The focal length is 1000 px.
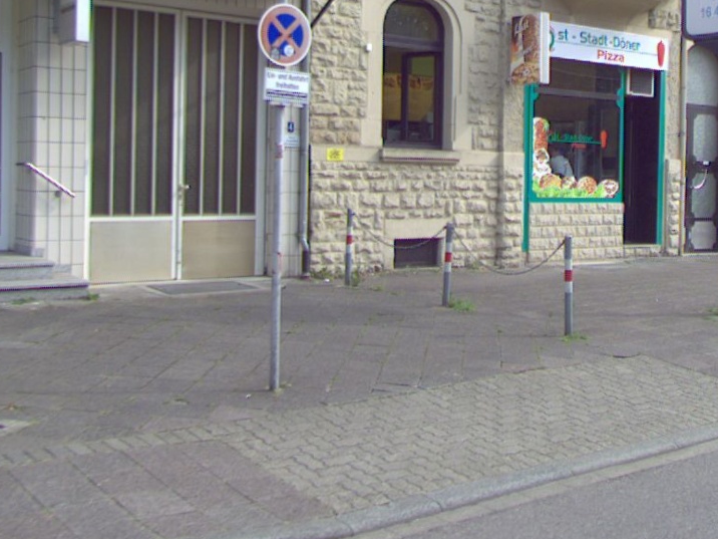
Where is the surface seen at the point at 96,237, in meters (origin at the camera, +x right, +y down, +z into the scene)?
(-2.91, -0.36, 11.26)

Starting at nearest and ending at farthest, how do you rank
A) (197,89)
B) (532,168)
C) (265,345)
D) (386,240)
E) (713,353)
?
(265,345) → (713,353) → (197,89) → (386,240) → (532,168)

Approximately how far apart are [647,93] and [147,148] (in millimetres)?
8750

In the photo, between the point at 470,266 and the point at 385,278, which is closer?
the point at 385,278

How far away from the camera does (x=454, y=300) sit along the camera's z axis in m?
10.5

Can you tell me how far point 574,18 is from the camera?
14707 mm

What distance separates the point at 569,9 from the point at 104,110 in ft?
23.6

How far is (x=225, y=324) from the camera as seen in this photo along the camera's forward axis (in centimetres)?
884

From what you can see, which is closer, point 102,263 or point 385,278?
point 102,263

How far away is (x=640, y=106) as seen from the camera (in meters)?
16.4

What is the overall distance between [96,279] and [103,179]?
109 centimetres

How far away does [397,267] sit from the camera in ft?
43.2

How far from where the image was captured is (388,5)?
13.0 meters

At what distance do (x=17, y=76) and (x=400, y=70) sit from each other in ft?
26.0

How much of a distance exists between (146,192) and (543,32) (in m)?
5.82

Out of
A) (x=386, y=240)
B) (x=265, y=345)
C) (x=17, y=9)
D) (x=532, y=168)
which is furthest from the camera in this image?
(x=532, y=168)

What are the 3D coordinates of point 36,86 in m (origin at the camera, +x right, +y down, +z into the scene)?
(-3.35, -1.84, 10.44)

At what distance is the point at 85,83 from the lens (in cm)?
1103

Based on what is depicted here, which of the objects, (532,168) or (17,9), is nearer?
(17,9)

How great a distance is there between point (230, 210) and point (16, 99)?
2716 mm

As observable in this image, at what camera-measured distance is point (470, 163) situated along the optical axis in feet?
45.4

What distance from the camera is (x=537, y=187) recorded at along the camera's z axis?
47.6 ft

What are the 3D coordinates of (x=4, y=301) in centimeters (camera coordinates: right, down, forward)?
(-330, 27, 953)
